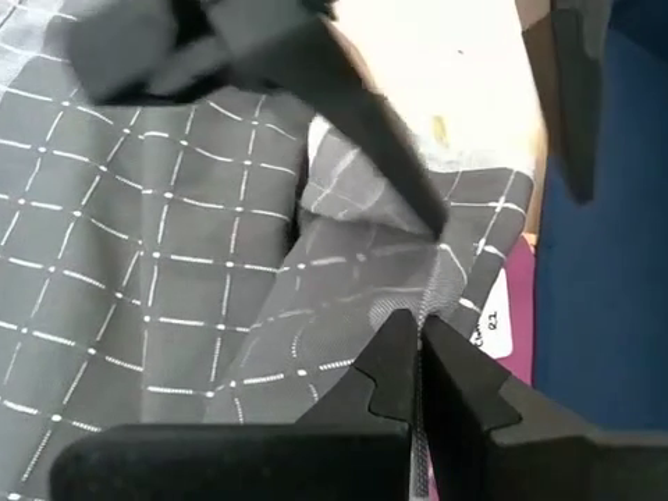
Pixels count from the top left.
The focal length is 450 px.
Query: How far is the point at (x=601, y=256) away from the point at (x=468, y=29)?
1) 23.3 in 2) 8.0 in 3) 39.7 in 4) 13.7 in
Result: 2
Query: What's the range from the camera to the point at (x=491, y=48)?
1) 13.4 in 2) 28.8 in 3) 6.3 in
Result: 1
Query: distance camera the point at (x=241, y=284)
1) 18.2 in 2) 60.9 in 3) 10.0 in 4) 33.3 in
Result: 3
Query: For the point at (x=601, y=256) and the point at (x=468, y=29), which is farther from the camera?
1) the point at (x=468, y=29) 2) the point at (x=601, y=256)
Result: 1
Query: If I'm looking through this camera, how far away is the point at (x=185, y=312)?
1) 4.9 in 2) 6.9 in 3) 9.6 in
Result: 3
